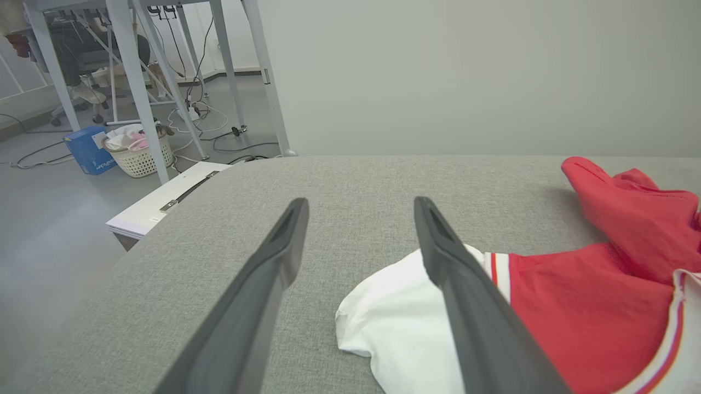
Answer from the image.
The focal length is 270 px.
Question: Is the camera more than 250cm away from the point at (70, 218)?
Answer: no

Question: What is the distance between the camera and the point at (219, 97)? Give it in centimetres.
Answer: ~226.7cm

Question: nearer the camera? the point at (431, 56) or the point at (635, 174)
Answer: the point at (635, 174)

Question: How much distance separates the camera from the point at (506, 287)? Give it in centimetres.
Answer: ~19.8cm

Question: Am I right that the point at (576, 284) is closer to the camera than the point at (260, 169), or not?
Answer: yes

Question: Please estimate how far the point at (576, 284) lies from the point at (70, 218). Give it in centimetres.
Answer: ~150.5cm

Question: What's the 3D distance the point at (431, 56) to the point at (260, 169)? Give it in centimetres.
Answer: ~40.4cm

